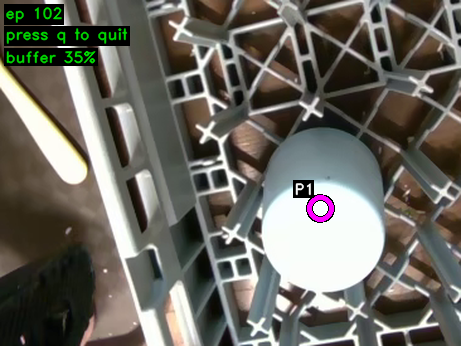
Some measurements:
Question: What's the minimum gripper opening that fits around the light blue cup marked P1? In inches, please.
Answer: Maybe 2.2 in.

